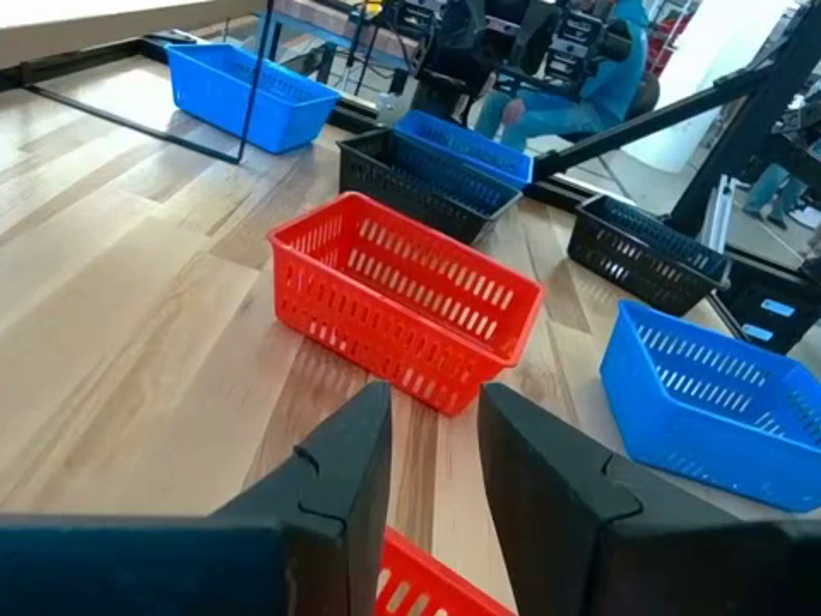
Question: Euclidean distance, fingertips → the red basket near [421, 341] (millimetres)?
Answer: My estimate: 195 mm.

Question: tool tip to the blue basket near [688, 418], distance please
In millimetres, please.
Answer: Estimated at 263 mm.

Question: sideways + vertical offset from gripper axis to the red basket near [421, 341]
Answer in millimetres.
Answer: Move the gripper 4 mm right and 63 mm down.

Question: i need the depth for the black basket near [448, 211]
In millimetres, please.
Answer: 482 mm.

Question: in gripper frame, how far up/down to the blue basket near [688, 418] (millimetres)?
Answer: Move the gripper 109 mm down.

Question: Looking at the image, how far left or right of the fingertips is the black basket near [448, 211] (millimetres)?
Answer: About 36 mm right, I think.

